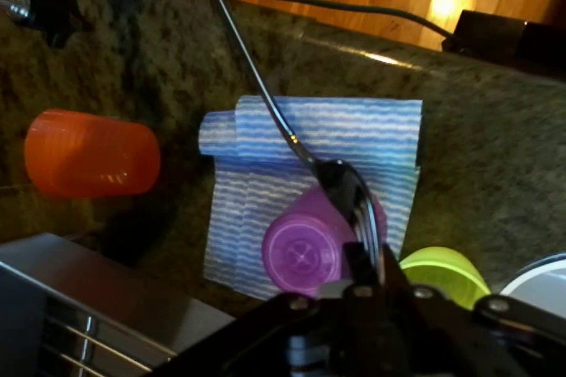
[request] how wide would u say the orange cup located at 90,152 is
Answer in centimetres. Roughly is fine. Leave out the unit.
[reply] 7
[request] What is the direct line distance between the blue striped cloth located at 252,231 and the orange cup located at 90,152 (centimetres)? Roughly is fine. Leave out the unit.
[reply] 14
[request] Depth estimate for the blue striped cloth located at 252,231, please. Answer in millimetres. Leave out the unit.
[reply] 376
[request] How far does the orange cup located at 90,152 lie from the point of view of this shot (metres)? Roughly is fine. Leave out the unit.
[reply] 0.36
